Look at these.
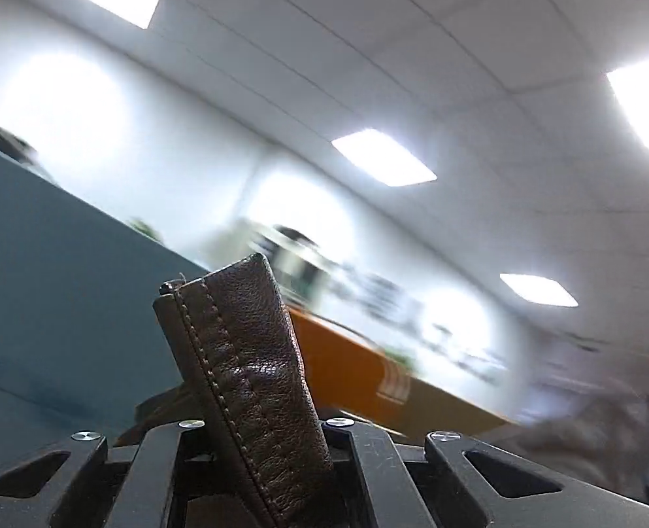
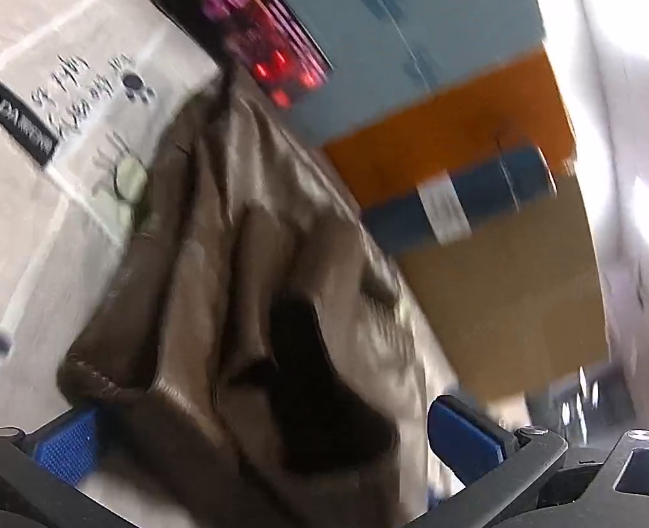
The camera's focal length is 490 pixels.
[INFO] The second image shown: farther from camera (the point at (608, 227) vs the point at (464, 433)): the point at (608, 227)
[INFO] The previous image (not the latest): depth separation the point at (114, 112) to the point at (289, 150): 0.7 m
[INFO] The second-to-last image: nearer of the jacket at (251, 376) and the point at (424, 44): the jacket at (251, 376)
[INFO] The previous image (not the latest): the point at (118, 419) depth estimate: 0.3 m
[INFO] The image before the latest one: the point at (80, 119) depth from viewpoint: 3.3 m
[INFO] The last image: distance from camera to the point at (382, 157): 0.5 m
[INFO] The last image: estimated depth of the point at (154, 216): 0.2 m
